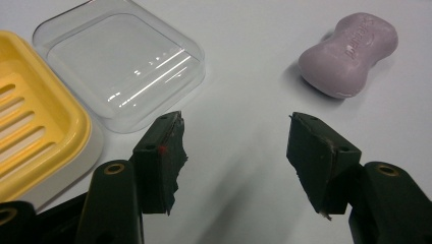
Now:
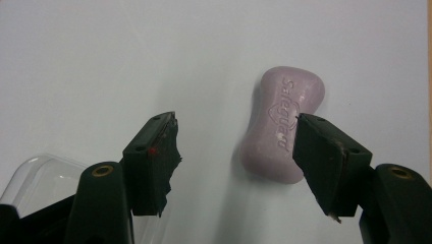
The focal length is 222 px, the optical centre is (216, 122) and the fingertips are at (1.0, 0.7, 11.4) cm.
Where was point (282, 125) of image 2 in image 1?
[353, 42]
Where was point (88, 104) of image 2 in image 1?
out of view
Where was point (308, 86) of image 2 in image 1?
[386, 28]
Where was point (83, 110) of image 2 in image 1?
out of view
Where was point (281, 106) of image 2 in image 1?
[357, 31]
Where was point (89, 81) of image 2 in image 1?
out of view
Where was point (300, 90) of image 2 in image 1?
[378, 27]
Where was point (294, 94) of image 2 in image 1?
[372, 28]
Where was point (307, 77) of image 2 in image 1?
[386, 23]
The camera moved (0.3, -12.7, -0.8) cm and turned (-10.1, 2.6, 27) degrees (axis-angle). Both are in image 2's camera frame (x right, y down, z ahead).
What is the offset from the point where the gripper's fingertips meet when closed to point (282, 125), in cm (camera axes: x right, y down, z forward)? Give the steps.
Match in image 1: (353, 42)
Lens distortion: small
With the camera's turn undone = (353, 42) rotated by (10.1, -2.6, -27) degrees = (289, -60)
Parallax in y = -60 − 125 = -185 px
Pixels from centre = -60 − 122 = -182 px
Depth = (focal length × move down − pixels from centre × move ahead) / parallax = (222 × (-12.7) − (-182) × (-0.8)) / (-185) = (-2819.4 − 145.6) / (-185) = -2965 / (-185) = 16.0 cm
Right of the camera = (x − centre x) × depth / focal length = (282 − 216) × 16.0 / 222 = 4.8 cm
Down from the camera = (y − centre y) × depth / focal length = (125 − 122) × 16.0 / 222 = 0.2 cm
From the fingertips = (right, down, depth) − fingertips = (4.8, 0.2, 16.0) − (1.0, 0.7, 11.4) = (3.8, -0.5, 4.6) cm
Would closing now pinch that exact spot? no
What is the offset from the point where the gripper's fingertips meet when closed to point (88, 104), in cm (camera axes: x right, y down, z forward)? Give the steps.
Match in image 1: out of view, so can't triangulate
Estimated depth ≈ 22.6 cm
Right of the camera ≈ -13.2 cm
Down from the camera ≈ -1.9 cm
From the fingertips = (right, down, depth) − fingertips = (-13.2, -1.9, 22.6) − (1.0, 0.7, 11.4) = (-14.2, -2.6, 11.2) cm
Would closing now pinch that exact spot? no
